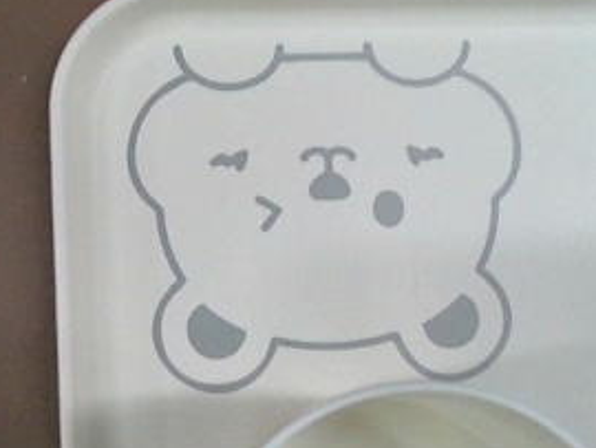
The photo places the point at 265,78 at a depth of 22.9 centimeters.
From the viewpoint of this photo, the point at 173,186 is 22.3 centimeters away.
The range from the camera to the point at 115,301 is 21.9 centimeters.
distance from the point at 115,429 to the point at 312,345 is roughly 5.5 centimeters
